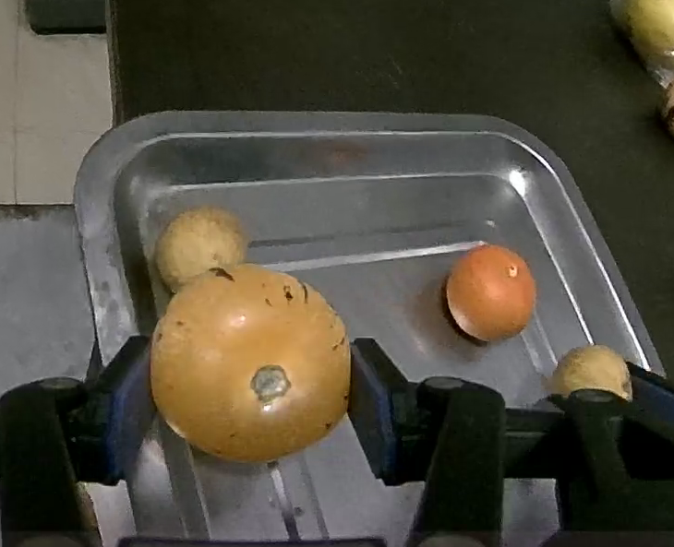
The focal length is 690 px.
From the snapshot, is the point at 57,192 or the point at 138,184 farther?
the point at 57,192

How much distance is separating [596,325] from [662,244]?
92mm

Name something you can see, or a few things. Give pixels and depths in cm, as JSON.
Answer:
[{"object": "dark desk", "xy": [338, 10], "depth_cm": 30.6}, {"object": "shiny rectangular metal tray", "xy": [568, 185], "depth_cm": 28.5}]

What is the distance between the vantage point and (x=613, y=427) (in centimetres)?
9.7

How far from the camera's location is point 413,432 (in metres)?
0.112

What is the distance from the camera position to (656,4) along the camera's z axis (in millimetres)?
391

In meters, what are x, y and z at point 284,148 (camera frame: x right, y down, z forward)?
(-0.018, -0.043, 0.236)

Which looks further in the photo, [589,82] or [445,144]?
[589,82]

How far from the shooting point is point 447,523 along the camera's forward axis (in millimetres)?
72

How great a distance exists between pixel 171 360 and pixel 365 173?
139 millimetres

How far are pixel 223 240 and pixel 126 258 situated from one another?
0.029 m

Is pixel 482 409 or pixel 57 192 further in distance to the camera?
pixel 57 192

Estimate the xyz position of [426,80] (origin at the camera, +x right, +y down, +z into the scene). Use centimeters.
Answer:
(4.2, -8.8, 30.6)

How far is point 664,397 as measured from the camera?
7.77 inches

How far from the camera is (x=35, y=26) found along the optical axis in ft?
3.722

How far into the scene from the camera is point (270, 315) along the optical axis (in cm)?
14.2

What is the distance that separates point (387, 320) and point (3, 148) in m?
0.987

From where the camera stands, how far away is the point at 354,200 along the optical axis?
25.1 cm
